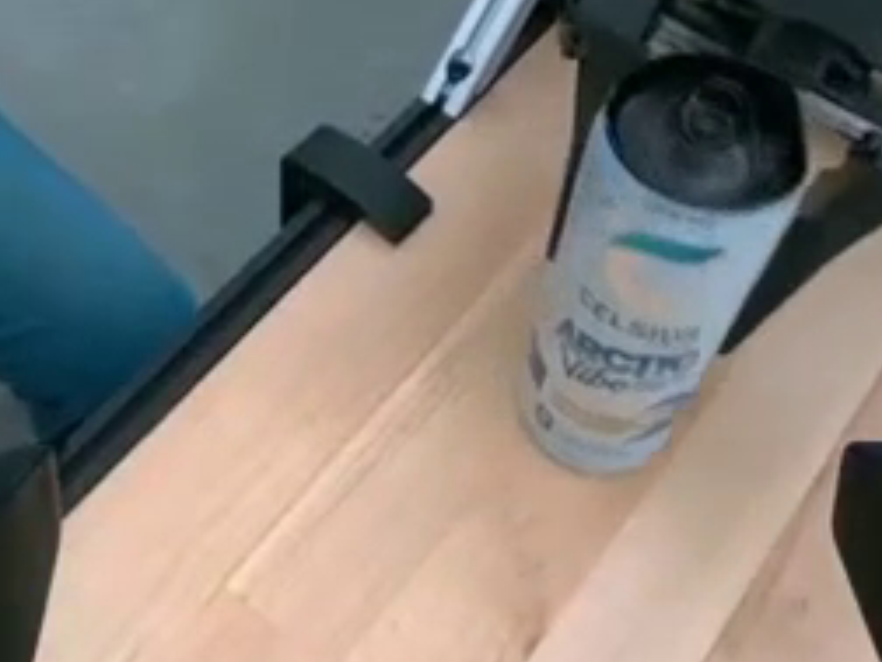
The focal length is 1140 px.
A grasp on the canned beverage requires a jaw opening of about 57 mm.
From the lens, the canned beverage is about 289 mm away.
